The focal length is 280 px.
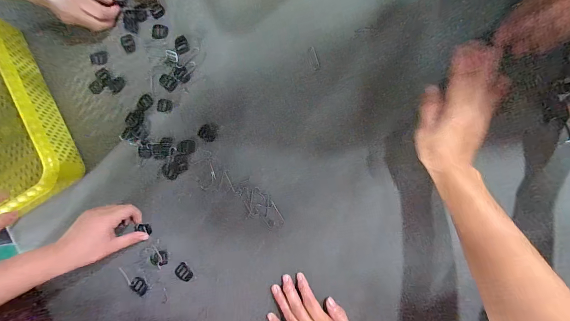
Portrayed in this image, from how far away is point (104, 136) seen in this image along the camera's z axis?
18.98 inches

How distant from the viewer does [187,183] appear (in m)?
0.459

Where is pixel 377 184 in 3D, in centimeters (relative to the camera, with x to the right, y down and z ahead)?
(13.7, 3.5, 41.4)

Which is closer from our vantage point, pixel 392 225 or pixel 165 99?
pixel 392 225

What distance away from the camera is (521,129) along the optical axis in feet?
1.235

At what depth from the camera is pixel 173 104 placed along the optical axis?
0.468 metres

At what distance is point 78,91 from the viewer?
0.493 meters

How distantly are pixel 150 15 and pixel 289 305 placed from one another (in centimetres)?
52.7

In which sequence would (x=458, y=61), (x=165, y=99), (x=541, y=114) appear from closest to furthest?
(x=458, y=61) < (x=541, y=114) < (x=165, y=99)

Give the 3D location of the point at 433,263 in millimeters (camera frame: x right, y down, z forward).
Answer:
(214, 149, 404)

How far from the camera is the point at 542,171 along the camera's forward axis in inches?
14.91

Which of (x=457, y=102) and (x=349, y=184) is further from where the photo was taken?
(x=349, y=184)

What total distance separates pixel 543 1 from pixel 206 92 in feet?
1.523

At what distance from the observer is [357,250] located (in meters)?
0.424

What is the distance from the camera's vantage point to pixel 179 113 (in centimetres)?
46.5

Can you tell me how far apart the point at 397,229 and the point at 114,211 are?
0.435 metres

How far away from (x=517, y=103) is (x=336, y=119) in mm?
239

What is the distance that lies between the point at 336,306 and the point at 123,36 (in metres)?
0.560

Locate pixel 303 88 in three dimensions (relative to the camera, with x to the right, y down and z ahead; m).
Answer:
(0.028, -0.112, 0.435)

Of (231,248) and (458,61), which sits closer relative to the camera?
(458,61)

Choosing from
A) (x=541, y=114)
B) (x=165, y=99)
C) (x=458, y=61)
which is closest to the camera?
(x=458, y=61)

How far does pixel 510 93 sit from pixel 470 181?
0.156 meters

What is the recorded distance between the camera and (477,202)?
1.028 ft
